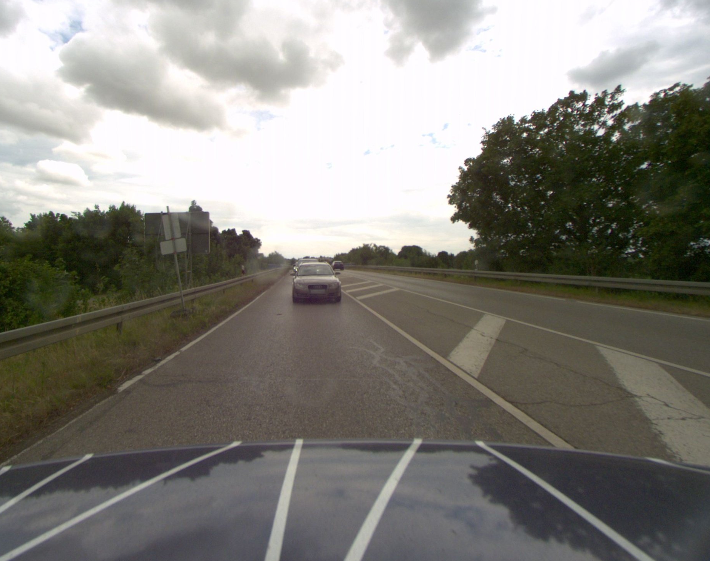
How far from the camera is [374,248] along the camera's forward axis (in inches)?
2770

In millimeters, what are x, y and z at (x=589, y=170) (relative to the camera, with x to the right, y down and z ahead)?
(11818, -5732, 20172)

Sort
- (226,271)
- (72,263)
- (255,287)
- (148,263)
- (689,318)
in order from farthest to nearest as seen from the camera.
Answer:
1. (72,263)
2. (226,271)
3. (255,287)
4. (148,263)
5. (689,318)

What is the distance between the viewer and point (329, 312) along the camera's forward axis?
35.7 feet

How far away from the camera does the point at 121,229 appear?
3094 cm

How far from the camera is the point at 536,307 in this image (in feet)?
37.8

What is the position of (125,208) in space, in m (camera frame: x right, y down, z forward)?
(-23.55, -7.27, 32.17)

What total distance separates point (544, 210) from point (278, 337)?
19.5 meters

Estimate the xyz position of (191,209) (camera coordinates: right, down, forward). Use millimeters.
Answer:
(-15167, -6486, 29940)

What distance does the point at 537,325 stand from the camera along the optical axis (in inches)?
347

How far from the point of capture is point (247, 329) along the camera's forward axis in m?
8.23

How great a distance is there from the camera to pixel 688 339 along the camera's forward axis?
7.57 m

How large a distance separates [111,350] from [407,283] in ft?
60.1

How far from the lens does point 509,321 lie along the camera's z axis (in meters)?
9.31

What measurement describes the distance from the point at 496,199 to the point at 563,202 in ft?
10.5

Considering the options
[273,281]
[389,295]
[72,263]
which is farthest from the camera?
[72,263]

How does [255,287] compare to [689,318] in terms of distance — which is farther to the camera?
[255,287]

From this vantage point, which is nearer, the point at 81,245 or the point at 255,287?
the point at 255,287

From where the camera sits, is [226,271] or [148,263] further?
[226,271]

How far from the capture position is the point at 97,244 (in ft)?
97.7

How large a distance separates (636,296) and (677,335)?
504 centimetres

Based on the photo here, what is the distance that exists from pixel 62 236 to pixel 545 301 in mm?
47525

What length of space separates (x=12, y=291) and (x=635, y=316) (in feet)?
72.9
